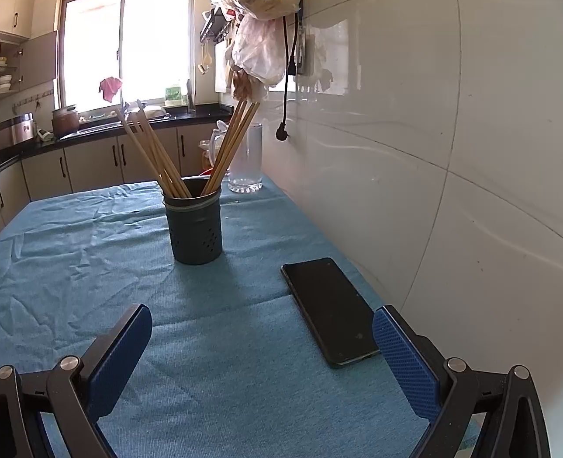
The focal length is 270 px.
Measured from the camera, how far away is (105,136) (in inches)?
48.89

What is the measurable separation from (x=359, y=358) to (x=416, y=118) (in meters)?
0.340

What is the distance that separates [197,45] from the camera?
5.214 ft

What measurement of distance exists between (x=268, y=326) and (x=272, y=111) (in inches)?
32.24

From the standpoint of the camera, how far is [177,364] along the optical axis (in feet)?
0.707

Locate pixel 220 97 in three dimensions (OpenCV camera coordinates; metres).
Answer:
(-0.443, -0.985, 1.796)

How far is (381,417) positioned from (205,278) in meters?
0.262

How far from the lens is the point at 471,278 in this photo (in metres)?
0.296

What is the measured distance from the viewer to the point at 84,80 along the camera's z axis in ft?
4.742

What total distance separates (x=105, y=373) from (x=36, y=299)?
1.102 ft

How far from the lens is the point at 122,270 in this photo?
0.325 m

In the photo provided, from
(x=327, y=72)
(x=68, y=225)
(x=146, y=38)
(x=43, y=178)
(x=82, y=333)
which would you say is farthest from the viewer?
(x=146, y=38)

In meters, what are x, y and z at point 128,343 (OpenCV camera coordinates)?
(-0.054, 0.042, 0.079)

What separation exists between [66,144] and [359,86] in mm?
1597

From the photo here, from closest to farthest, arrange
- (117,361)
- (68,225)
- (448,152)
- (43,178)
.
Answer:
(117,361) → (448,152) → (68,225) → (43,178)

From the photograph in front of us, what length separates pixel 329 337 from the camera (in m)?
0.251

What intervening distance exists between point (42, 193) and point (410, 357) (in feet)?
6.340

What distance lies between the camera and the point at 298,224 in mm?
473

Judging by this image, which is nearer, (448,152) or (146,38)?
(448,152)

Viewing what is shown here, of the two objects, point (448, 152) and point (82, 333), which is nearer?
point (82, 333)

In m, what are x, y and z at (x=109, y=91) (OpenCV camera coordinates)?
(-1.158, -0.952, 1.376)

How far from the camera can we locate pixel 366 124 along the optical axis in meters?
0.465

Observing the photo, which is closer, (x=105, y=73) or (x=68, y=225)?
(x=68, y=225)
